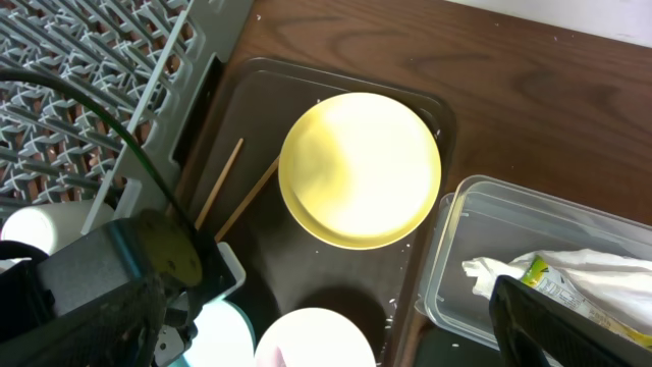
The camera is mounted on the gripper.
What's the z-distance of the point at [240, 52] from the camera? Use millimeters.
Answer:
455mm
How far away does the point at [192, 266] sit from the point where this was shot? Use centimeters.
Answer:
21cm
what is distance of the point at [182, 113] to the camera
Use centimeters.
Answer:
40cm
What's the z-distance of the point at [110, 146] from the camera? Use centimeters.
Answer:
41cm
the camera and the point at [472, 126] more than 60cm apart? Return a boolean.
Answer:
false
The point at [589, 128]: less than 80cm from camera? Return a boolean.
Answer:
true
